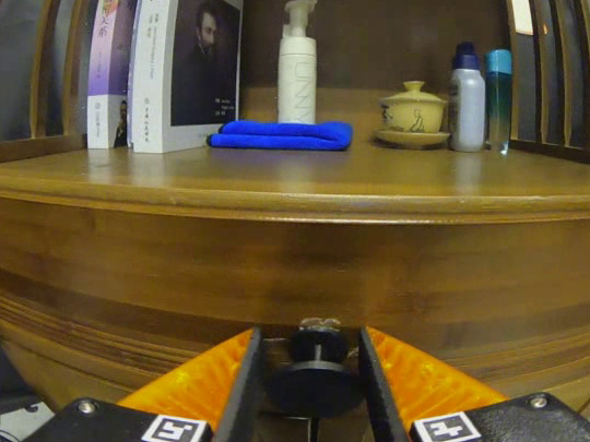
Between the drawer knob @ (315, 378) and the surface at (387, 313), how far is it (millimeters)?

47 mm

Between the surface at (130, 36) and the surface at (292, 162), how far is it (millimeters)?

262 mm

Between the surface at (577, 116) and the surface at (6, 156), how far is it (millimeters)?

550 mm

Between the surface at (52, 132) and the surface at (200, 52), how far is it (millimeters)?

178 mm

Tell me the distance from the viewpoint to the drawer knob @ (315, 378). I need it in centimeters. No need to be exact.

12 cm

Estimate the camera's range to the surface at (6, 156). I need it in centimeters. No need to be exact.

22 cm

